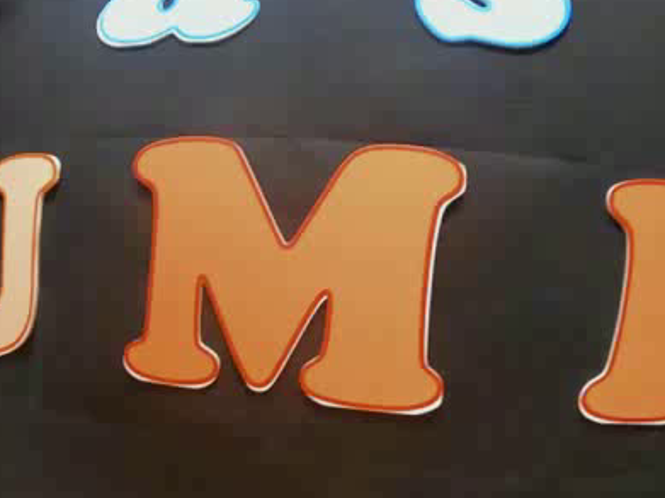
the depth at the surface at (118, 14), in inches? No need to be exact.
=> 24 inches
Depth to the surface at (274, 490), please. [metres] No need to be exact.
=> 0.55 metres
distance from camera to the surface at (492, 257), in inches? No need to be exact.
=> 21 inches
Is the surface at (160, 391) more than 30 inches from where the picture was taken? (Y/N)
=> N
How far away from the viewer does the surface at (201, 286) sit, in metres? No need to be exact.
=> 0.56 metres
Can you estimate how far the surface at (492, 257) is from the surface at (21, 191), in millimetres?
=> 553 millimetres
